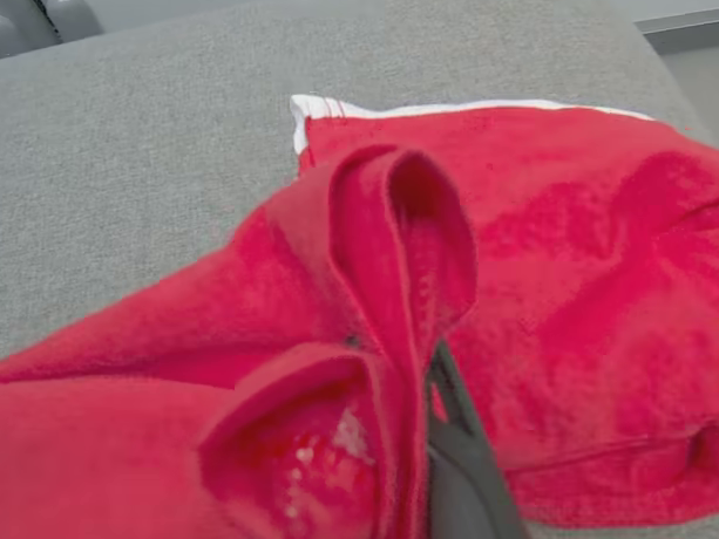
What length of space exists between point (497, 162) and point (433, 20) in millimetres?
156

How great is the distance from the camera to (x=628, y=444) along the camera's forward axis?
154 mm

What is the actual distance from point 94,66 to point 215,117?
0.088 m

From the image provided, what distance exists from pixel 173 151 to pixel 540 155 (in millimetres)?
166

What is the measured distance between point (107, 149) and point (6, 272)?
0.231ft

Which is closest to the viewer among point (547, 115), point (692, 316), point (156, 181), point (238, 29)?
point (692, 316)

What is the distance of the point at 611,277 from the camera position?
0.169 metres

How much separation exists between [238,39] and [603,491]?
273mm

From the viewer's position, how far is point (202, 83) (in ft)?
0.947

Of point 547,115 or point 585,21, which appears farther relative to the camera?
point 585,21

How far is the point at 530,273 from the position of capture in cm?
16.6

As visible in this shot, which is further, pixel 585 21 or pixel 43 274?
pixel 585 21

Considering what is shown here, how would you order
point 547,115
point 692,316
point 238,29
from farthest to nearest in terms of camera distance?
point 238,29 → point 547,115 → point 692,316

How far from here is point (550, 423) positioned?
15.2cm

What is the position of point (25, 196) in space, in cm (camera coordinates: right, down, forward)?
(-14.8, -3.2, 25.8)

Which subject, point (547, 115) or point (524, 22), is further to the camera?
point (524, 22)

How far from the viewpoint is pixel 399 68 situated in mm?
282

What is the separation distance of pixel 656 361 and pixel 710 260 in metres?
0.044

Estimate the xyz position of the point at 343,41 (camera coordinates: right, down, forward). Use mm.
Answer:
(-8, -120, 299)

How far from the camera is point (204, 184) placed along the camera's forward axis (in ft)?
0.830

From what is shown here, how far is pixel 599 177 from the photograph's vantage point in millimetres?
175

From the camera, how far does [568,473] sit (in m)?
0.161

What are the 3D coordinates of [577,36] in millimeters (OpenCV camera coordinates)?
(113, -120, 288)
